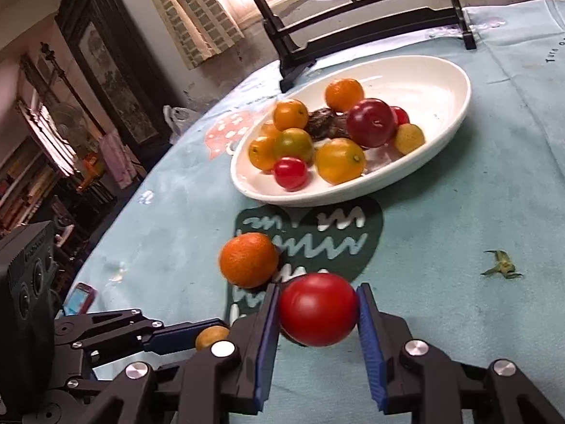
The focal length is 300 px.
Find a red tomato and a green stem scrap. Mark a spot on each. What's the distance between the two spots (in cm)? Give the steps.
Red tomato: pixel (318, 309), depth ≈ 10.3 cm
Green stem scrap: pixel (500, 266), depth ≈ 13.9 cm
Difference in the image plane ≈ 9.9 cm
Depth difference = 13.9 - 10.3 = 3.6 cm
Total distance = sqrt(difference in the image plane^2 + depth difference^2) = sqrt(9.9^2 + 3.6^2) = 10.5 cm
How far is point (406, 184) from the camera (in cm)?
21.9
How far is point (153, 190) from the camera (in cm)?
46.6
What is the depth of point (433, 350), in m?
0.076
